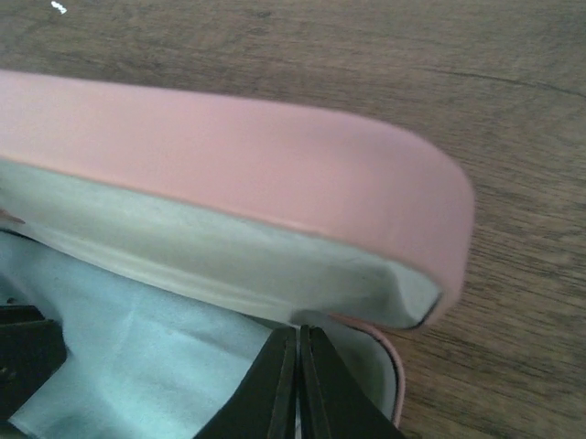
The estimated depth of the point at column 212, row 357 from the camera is 10.4 centimetres.
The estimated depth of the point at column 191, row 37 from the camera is 16.3 centimetres.
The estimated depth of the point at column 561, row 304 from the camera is 9.8 centimetres.
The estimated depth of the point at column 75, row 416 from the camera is 11.2 centimetres.
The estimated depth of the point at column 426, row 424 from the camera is 9.7 centimetres.
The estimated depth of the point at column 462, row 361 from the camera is 10.0 centimetres.
